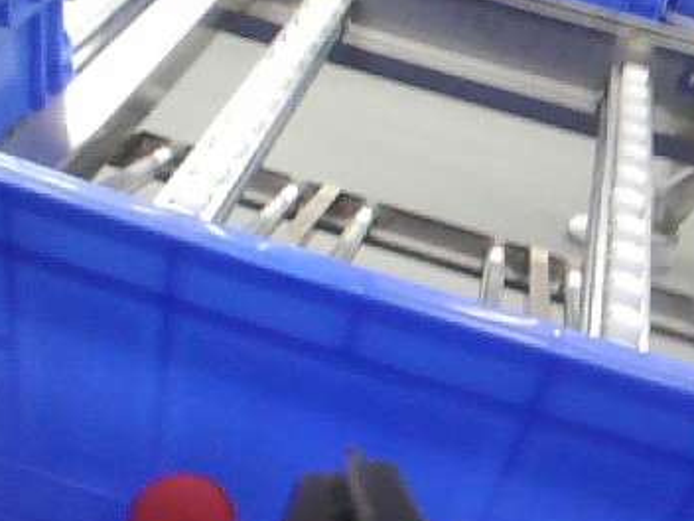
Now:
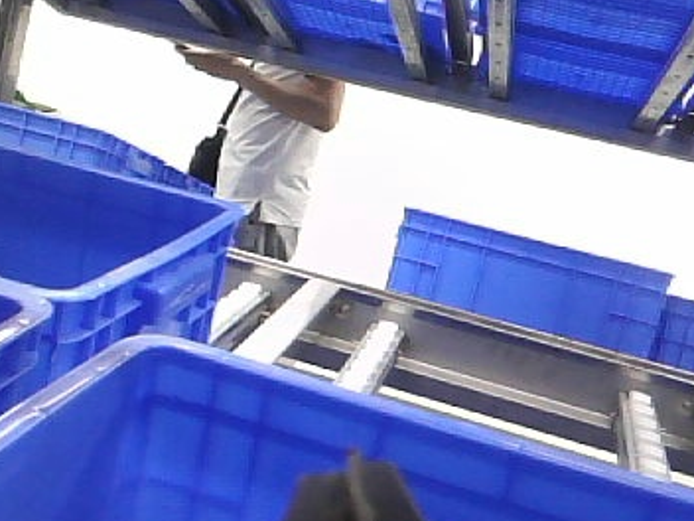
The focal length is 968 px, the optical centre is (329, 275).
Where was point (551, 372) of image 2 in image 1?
[531, 41]
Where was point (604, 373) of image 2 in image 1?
[595, 44]
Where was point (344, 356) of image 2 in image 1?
[274, 28]
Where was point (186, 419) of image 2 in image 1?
out of view
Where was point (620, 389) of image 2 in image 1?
[613, 62]
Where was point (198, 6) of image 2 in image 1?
out of view
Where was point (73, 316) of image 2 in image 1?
out of view
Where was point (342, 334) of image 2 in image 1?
out of view
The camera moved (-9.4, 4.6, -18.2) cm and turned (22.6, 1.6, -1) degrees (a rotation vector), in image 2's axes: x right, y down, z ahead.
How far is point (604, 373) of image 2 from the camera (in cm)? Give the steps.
Same point in image 1: (595, 44)
Lens distortion: small
Without the rotation = (595, 44) rotated by (-22.6, -1.6, 1) degrees = (563, 436)
Disparity in y = 436 − 373 = 63 px
Pixels from centre = 436 − 275 = 161 px
Depth = (focal length × move down − pixels from centre × move ahead) ÷ disparity = (968 × 4.6 − 161 × (-18.2)) ÷ 63 = (4452.8 − (-2930.2)) ÷ 63 = 7383 ÷ 63 = 117.2 cm
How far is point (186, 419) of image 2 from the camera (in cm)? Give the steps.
Same point in image 1: out of view, so can't triangulate
Depth ≈ 52.8 cm
